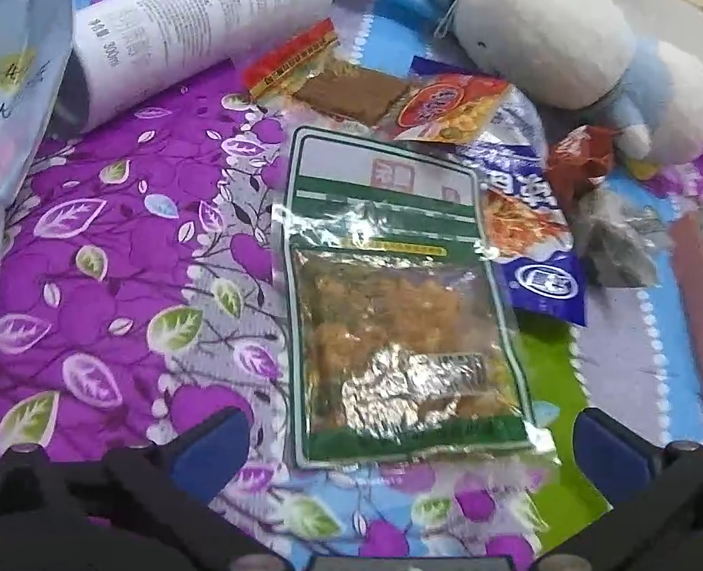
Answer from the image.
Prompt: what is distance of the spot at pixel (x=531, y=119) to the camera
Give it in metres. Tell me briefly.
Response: I'd say 0.282 m.

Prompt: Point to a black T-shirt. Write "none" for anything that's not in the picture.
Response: none

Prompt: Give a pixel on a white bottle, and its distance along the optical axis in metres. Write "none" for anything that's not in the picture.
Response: (x=192, y=30), 0.231 m

